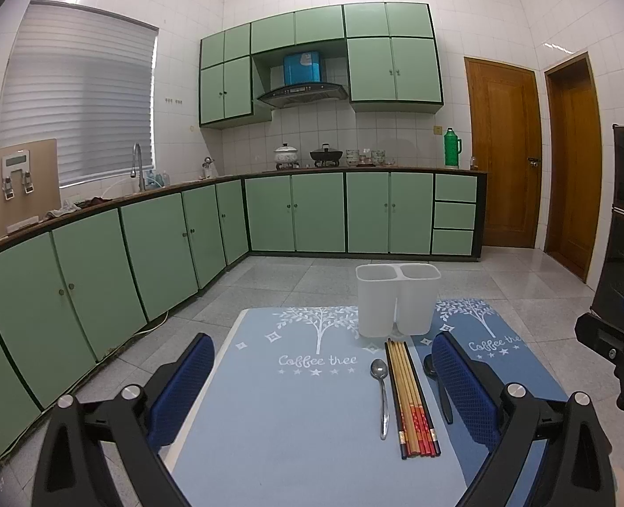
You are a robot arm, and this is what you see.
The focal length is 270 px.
> From the camera's point of view, is the metal spoon at x=381, y=391 or the spot at x=218, y=248 farther away?
a) the spot at x=218, y=248
b) the metal spoon at x=381, y=391
a
> which one closer to camera, the white two-compartment utensil holder at x=397, y=299 or the spot at x=543, y=177?
a) the white two-compartment utensil holder at x=397, y=299
b) the spot at x=543, y=177
a
> what is distance of the blue table mat at x=288, y=420 to the camera
a) 12.5 in
b) 26.9 in
c) 18.3 in
d) 8.5 in
a
> Are the camera and the spot at x=166, y=433 separated by more than 1 in?
a) No
b) Yes
b
> Tell me how far into the scene the spot at x=305, y=274 sits, measured from the camera.
a) 215.5 in
b) 133.3 in
c) 82.4 in
d) 348.6 in
c
